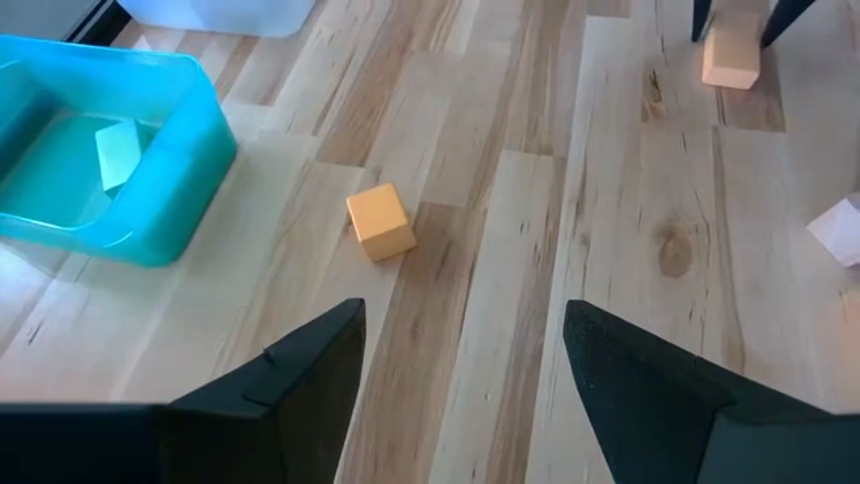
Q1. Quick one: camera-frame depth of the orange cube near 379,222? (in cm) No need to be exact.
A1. 24 cm

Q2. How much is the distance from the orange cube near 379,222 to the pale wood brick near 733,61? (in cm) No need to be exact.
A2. 26 cm

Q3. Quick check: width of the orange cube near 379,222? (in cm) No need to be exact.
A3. 3 cm

